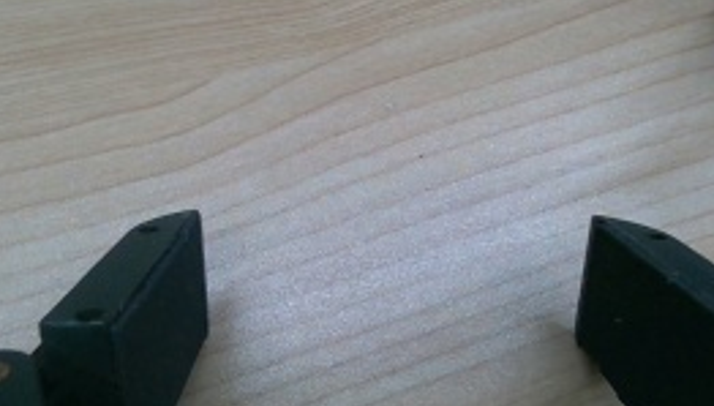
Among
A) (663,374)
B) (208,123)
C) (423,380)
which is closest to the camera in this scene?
(663,374)

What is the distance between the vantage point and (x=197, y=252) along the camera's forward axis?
0.295 ft

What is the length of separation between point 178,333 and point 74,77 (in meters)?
0.082

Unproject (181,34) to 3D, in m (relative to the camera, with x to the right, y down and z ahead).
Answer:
(-0.043, -0.041, 0.143)

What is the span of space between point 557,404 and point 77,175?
0.342 ft

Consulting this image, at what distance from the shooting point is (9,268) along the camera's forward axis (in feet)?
0.364

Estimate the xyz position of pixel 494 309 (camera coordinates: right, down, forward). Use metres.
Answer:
(0.026, 0.020, 0.113)

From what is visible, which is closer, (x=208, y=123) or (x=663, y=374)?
(x=663, y=374)

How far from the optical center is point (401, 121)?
0.439ft

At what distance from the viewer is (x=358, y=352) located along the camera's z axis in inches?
4.21

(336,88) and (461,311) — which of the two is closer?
(461,311)

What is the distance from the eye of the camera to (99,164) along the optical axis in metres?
0.124

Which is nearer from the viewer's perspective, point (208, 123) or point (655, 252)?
point (655, 252)

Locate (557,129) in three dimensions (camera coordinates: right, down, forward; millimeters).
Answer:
(45, -16, 135)

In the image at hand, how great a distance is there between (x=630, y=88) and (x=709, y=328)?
0.089 metres

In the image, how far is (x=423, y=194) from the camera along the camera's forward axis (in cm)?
12.4

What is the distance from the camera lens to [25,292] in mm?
109

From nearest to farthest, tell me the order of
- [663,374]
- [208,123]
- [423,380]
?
1. [663,374]
2. [423,380]
3. [208,123]

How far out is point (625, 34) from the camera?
0.150 m

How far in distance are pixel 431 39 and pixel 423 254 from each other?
58 millimetres

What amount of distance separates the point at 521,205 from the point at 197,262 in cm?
6.9

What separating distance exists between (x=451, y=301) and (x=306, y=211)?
0.034 metres

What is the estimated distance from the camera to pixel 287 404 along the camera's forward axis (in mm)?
101
